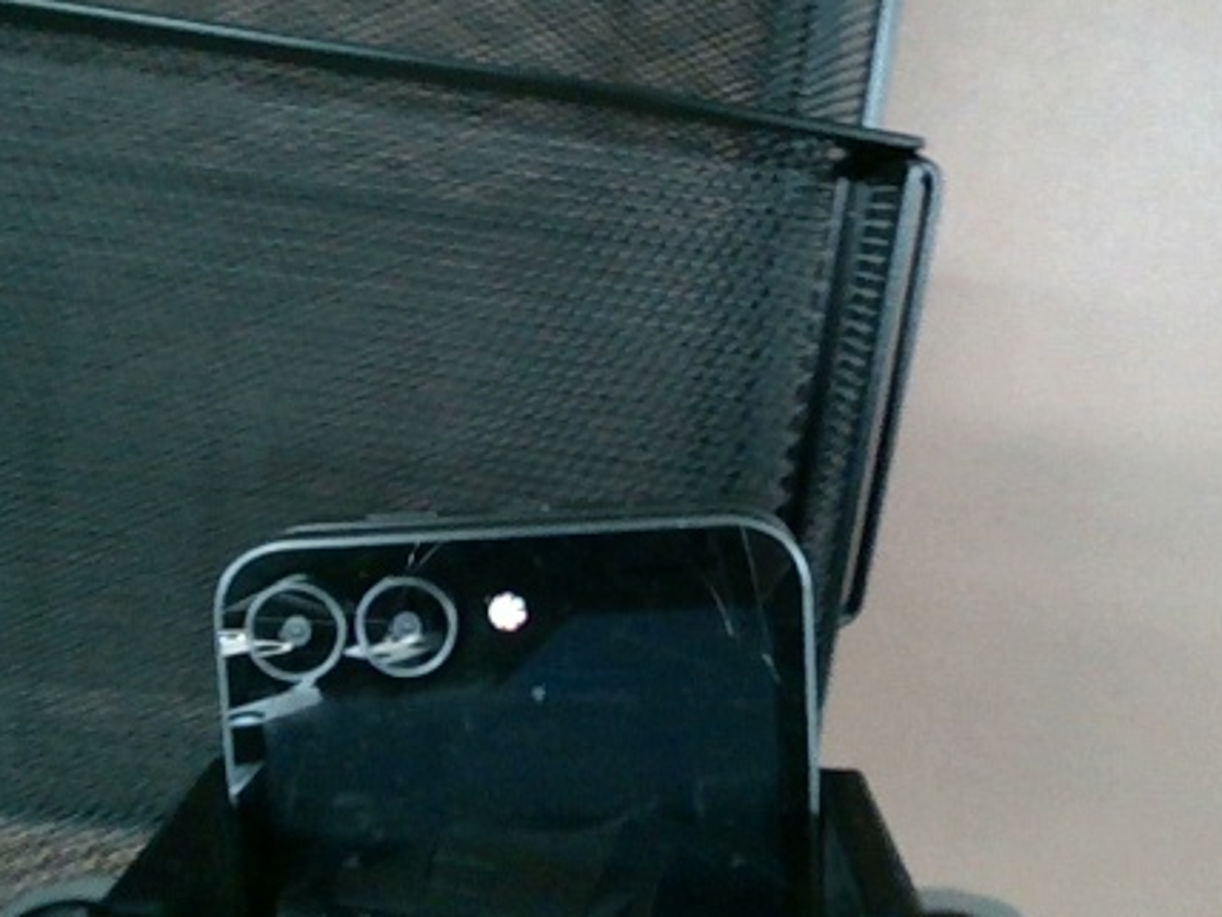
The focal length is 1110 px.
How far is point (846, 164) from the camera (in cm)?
18.7
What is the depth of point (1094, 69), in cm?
33.3
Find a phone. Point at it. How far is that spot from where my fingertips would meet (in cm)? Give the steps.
Where the fingertips would meet: at (548, 809), depth ≈ 16.4 cm
Phone: at (521, 747), depth ≈ 13.7 cm
Forward = object depth - fingertip depth = 13.7 - 16.4 = -2.7 cm
Right of the fingertips ≈ -0.2 cm
Down from the fingertips ≈ -1.8 cm
Distance = sqrt(forward^2 + right^2 + down^2) = sqrt((-2.7)^2 + (-0.2)^2 + (-1.8)^2) = 3.3 cm
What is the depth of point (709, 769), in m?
0.139
